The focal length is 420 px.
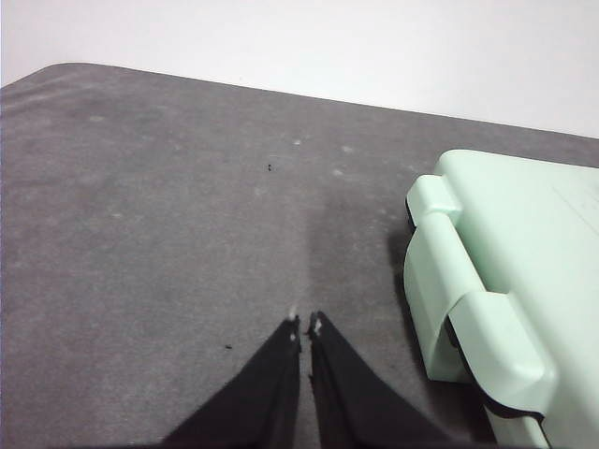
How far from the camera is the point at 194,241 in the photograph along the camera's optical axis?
33.3 cm

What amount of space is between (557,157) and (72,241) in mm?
625

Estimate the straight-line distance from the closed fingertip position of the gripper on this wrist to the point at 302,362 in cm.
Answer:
14.3

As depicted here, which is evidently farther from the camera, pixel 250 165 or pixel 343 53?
pixel 343 53

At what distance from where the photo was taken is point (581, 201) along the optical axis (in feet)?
0.93

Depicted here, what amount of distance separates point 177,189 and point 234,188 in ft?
0.17

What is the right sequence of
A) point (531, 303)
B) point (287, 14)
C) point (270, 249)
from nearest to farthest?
point (531, 303)
point (270, 249)
point (287, 14)

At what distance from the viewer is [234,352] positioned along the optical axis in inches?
9.95

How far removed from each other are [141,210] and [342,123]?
1.121 feet

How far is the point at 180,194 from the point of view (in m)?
0.39

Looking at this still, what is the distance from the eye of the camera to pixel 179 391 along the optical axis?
22.7 cm

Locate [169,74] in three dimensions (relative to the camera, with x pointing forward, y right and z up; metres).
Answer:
(0.669, -0.214, 0.236)

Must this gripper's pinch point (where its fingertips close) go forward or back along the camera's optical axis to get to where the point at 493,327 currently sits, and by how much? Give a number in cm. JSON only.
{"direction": "forward", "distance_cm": 6.4}

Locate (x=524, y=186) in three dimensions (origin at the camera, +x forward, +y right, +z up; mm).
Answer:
(290, 148, 26)

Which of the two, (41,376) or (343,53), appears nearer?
(41,376)

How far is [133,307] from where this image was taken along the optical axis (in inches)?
10.61

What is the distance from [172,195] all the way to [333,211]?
14.8 cm

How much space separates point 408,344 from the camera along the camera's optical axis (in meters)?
0.28

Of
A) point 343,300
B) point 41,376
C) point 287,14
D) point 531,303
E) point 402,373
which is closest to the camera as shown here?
point 531,303

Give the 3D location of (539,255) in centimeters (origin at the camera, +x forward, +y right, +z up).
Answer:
(22.1, 12.0, -1.6)

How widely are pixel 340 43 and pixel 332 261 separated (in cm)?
43.2

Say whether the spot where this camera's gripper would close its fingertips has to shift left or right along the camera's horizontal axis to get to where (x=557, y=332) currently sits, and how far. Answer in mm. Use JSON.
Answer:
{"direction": "right", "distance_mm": 104}

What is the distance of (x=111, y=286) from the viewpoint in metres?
0.28

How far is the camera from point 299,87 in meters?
0.68

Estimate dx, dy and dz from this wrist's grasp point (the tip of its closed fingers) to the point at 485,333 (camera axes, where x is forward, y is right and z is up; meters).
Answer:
(0.065, 0.078, -0.018)

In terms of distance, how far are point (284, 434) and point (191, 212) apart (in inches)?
11.55

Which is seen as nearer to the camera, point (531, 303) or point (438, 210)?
point (531, 303)
